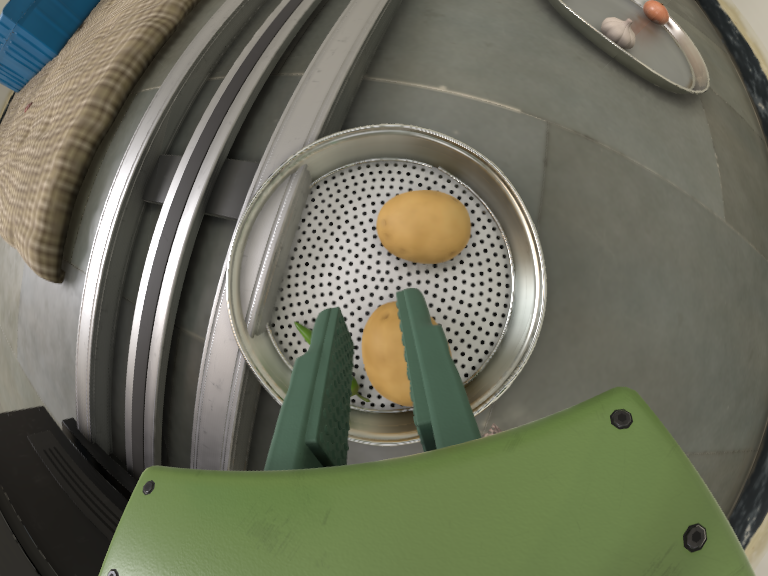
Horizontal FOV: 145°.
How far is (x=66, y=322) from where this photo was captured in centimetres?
28.7

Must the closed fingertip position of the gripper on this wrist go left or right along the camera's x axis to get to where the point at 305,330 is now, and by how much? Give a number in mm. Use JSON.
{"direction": "left", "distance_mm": 55}

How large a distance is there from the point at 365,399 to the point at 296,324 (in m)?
0.078

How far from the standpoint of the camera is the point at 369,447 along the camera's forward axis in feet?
0.768

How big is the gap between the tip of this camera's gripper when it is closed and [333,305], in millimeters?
92

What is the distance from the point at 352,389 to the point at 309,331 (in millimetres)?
54

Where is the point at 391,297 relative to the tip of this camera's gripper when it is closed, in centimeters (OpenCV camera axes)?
(1.1, 0.0, 9.8)

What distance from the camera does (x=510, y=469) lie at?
3.6cm

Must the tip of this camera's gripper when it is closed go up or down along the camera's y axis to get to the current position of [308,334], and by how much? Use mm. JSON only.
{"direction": "down", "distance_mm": 27}

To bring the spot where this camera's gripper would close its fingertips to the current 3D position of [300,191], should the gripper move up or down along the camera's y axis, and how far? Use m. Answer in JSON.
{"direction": "up", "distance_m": 0.085}

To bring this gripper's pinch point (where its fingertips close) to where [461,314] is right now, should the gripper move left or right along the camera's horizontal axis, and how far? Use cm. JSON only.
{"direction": "right", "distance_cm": 6.3}

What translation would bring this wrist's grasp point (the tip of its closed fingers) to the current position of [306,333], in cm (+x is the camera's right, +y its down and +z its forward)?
(-5.4, 2.7, 7.6)

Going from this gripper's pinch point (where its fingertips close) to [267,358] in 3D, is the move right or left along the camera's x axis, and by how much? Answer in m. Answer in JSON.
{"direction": "left", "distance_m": 0.084}

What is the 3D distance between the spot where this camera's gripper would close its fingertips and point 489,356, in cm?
11.5

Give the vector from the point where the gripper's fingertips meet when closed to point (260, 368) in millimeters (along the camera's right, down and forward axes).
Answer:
(-85, 51, 56)

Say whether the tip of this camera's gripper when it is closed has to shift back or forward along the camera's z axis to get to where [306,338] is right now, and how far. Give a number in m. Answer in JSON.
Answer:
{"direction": "forward", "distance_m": 0.076}

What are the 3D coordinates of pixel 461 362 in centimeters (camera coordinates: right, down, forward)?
(5.8, 5.6, 21.7)

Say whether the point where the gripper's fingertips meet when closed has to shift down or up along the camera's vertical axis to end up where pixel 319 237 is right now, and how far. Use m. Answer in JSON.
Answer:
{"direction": "up", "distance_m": 0.049}

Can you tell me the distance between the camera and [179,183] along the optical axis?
9.63 inches
